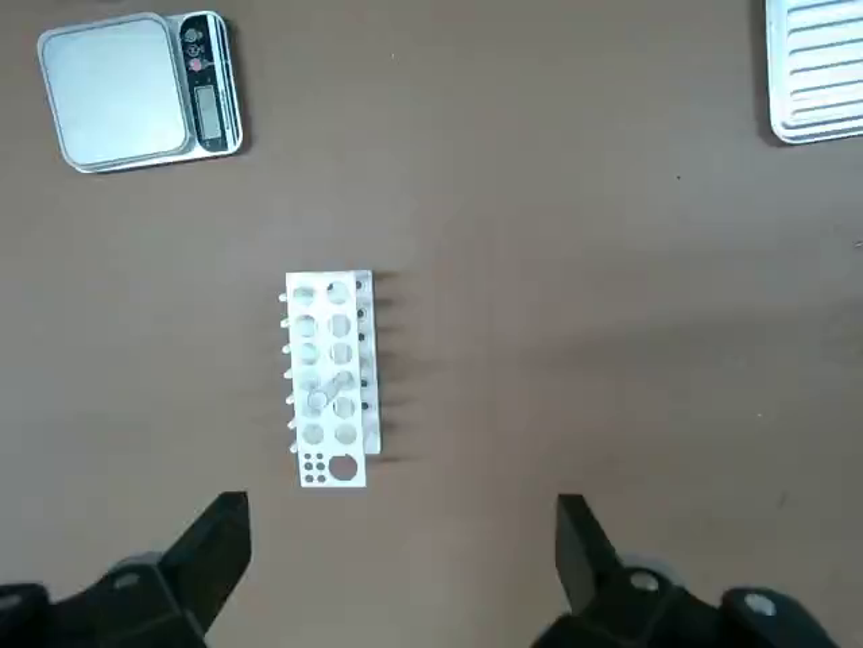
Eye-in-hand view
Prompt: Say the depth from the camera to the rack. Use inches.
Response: approximately 21.0 inches

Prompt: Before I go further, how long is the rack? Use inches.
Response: approximately 8.8 inches

